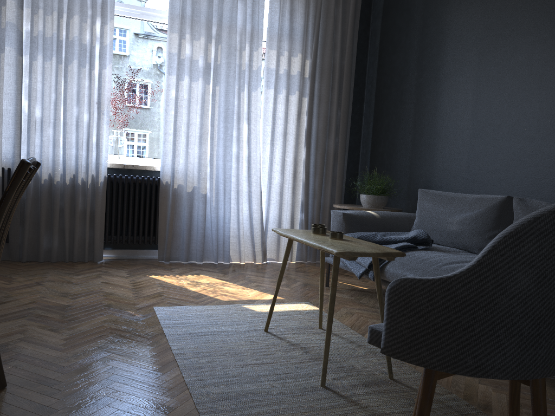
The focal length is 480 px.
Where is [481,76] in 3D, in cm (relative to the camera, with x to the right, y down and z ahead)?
(149, -102, 351)

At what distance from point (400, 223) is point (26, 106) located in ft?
9.95

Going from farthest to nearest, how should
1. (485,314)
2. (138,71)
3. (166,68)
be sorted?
(138,71), (166,68), (485,314)

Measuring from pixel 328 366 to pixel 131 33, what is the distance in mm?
3566

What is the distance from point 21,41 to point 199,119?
1.47 metres

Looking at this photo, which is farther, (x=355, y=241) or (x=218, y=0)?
(x=218, y=0)

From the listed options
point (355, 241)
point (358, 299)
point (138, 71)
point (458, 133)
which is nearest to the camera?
point (355, 241)

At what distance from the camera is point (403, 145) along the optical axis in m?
4.36

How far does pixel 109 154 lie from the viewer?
4.16 meters

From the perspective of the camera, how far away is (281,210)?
4570 mm

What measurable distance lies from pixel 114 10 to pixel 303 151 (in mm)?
2027

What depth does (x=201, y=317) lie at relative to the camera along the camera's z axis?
2672mm

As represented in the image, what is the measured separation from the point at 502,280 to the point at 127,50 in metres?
4.07

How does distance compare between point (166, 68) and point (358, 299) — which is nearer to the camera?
point (358, 299)

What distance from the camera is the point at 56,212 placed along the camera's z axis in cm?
386

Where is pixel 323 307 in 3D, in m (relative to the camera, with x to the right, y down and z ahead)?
(0.30, 0.59, 3.08)

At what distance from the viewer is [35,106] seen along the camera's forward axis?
374 cm

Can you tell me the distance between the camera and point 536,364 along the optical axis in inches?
46.0

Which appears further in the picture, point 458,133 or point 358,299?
point 458,133

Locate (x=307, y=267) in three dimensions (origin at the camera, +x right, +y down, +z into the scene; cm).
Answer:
(27, 48, 443)

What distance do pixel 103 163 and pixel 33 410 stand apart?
273cm

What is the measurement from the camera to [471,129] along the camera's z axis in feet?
11.8

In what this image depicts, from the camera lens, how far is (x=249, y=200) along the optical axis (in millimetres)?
4404
